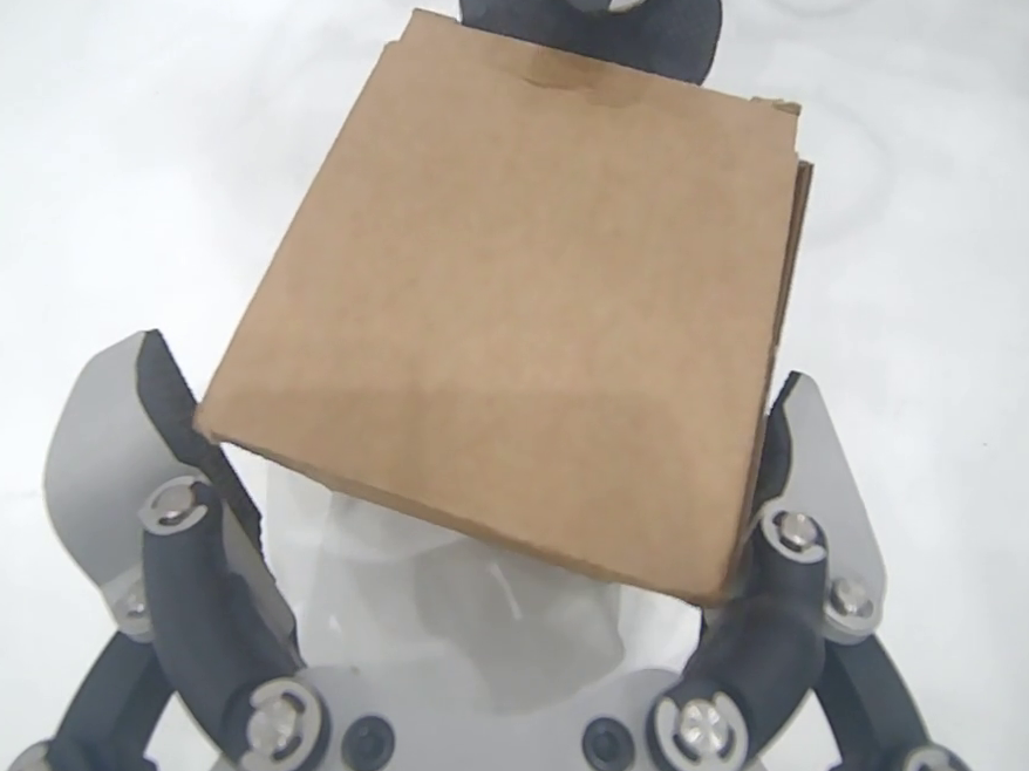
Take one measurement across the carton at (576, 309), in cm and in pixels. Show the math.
Real size ≈ 9.1 cm
Edges: (287, 232), (773, 362)
Size in the image = sqrt((773 - 287)^2 + (362 - 232)^2) = 503 px
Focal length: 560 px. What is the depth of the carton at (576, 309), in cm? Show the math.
Distance from the camera = focal length * real size / size in the image = 560 * 9.1 / 503 = 10.1 cm
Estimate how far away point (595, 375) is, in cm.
9.6
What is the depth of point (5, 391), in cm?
16.4
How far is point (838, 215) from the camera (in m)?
0.188
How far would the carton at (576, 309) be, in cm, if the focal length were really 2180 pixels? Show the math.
Distance from the camera = focal length * real size / size in the image = 2180 * 9.1 / 503 = 39.4 cm
